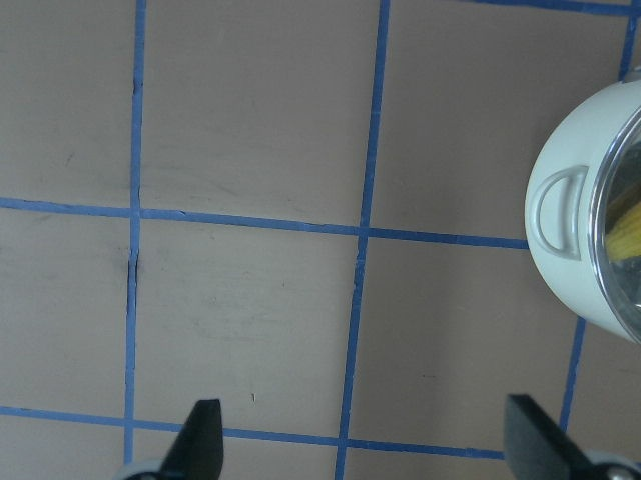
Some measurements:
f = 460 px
Where does the lid sit, left or right, with respect to the gripper? right
For a straight-on approach to the corn, what lateral and vertical repositioning does the gripper need first? No need to be exact. right 25 cm, up 3 cm
How far should I advance the hand so its fingertips are level with the lid? No need to be exact. 27 cm
How far past the fingertips, in the pointing direction, is the corn? No need to be exact. 25 cm
in gripper-cam coordinates, is the lid an up move or a down move? up
